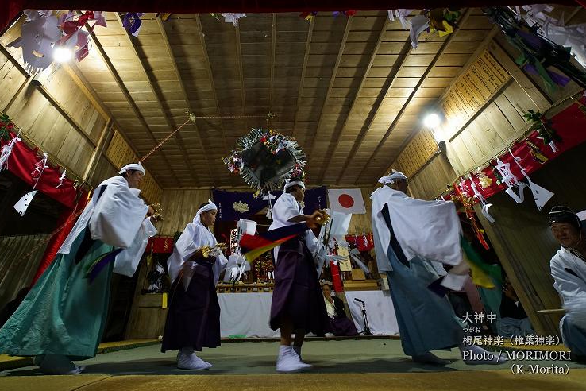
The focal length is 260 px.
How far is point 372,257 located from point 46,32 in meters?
8.32

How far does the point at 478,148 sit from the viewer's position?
5.07 meters

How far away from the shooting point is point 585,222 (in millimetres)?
4376

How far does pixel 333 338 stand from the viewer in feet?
19.5

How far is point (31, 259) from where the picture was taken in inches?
222

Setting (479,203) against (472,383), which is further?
(479,203)

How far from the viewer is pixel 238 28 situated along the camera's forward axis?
4418 mm

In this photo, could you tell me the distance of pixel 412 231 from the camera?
7.59ft

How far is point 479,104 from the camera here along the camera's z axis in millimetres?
4989

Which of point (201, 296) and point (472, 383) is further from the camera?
point (201, 296)

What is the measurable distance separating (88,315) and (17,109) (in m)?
3.50

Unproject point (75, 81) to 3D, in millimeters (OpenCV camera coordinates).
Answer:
(-4107, -2155, 4917)

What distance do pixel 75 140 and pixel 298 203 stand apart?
16.1ft

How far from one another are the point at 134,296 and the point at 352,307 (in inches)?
235

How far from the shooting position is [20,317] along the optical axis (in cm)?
209

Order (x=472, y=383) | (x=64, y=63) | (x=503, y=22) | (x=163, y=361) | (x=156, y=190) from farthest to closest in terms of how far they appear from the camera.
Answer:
(x=156, y=190) → (x=64, y=63) → (x=163, y=361) → (x=503, y=22) → (x=472, y=383)

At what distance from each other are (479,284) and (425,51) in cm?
461

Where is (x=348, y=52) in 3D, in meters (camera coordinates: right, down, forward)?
(1.02, -2.67, 4.91)

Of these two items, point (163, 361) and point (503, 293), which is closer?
point (163, 361)

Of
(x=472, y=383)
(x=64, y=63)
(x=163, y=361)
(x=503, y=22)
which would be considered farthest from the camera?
(x=64, y=63)

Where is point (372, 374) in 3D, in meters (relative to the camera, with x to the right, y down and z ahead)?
(0.45, 1.03, 1.54)

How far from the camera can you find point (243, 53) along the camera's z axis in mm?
4862

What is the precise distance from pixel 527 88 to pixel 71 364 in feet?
21.4
